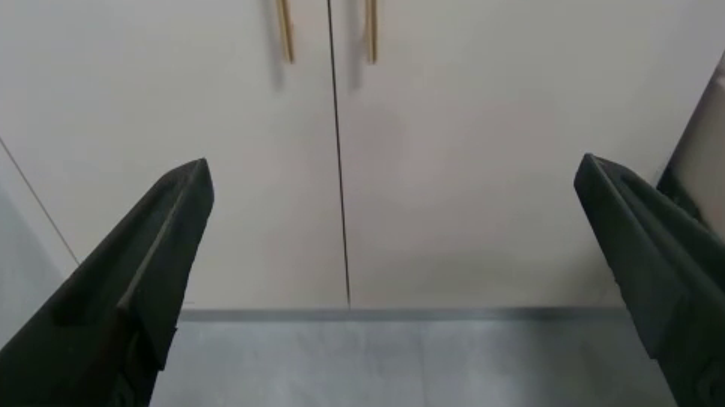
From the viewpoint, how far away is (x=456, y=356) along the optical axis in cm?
89.8

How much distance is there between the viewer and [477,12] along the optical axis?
0.48 m

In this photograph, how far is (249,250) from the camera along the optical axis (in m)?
0.73

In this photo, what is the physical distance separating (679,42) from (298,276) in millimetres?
582

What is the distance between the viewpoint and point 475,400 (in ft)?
2.76

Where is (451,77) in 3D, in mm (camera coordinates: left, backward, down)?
(-97, -531, -138)

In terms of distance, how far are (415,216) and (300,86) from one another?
9.94 inches

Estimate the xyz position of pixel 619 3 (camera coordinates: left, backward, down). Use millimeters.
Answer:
(-253, -475, -197)

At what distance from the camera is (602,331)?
920 mm

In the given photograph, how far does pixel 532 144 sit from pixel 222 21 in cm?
38.1

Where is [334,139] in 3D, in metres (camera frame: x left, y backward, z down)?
(0.033, -0.590, -0.076)

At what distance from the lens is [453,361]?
89.1 centimetres

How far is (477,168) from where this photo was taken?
0.62 meters

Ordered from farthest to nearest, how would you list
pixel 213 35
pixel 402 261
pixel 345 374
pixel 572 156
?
1. pixel 345 374
2. pixel 402 261
3. pixel 572 156
4. pixel 213 35

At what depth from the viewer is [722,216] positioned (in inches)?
21.84

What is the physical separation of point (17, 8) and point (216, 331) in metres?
0.65

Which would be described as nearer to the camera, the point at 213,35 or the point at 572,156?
the point at 213,35

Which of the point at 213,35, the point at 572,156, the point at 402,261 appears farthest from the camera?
the point at 402,261

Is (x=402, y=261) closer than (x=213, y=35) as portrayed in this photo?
No

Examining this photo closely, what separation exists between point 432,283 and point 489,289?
0.10 meters

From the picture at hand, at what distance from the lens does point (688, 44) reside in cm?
50.6

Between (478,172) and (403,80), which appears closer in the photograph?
(403,80)

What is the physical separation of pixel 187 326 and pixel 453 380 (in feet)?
1.67
